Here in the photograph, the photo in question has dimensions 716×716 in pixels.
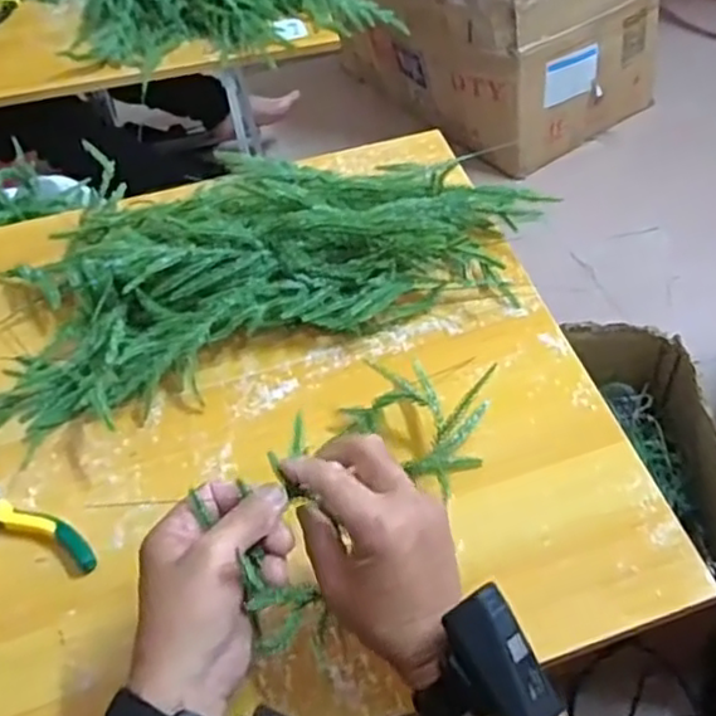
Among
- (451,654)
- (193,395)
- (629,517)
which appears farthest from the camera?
(193,395)

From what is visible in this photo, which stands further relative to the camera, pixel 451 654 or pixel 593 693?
pixel 593 693

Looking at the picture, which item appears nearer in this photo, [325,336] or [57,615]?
[57,615]

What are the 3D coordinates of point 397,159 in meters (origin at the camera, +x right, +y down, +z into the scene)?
(0.047, -0.234, 0.845)

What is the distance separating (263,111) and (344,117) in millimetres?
294

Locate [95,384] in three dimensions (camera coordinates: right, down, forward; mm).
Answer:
(-205, 15, 622)

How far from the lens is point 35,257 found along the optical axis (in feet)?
2.583

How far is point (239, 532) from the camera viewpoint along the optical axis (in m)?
0.446

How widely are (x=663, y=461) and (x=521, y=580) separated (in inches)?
15.11

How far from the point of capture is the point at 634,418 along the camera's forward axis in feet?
2.954

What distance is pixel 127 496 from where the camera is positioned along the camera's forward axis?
2.035ft

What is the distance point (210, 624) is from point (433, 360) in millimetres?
317

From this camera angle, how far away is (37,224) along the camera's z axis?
31.06 inches

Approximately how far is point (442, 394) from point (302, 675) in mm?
239

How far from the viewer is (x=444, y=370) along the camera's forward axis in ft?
2.181

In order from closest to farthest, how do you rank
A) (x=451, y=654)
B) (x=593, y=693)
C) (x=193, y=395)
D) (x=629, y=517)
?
(x=451, y=654)
(x=629, y=517)
(x=193, y=395)
(x=593, y=693)

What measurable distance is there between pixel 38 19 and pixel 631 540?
111.9 cm

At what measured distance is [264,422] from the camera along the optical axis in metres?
0.648

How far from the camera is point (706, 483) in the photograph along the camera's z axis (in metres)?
0.819

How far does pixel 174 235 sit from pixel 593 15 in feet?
3.508

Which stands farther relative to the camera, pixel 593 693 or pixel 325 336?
pixel 593 693

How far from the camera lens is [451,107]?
1.528m

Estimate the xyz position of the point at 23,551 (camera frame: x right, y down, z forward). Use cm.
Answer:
(-24.2, 13.5, 59.8)
